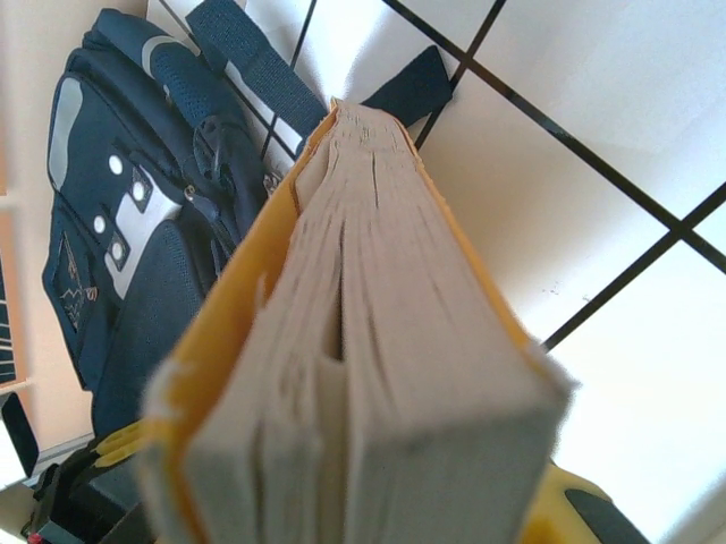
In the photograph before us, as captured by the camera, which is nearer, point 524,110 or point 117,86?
point 524,110

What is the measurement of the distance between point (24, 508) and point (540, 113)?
338 mm

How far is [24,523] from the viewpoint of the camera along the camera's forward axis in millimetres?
253

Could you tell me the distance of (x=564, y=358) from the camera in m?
0.174

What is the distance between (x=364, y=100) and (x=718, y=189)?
15.0 cm

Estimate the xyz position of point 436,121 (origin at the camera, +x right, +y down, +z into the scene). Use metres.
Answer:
(0.032, -0.067, 0.194)

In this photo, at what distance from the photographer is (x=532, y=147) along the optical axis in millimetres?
167

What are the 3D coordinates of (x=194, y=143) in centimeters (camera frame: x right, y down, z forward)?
(-10.1, -8.1, 26.9)

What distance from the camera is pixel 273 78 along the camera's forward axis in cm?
23.8

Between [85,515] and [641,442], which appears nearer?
[641,442]

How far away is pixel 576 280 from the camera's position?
0.538 ft

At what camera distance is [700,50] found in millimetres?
127

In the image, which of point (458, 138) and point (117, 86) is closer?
point (458, 138)

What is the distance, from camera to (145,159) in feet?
1.002

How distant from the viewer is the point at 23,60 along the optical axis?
14.55 inches

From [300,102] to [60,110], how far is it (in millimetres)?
257

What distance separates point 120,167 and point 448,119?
26.0cm
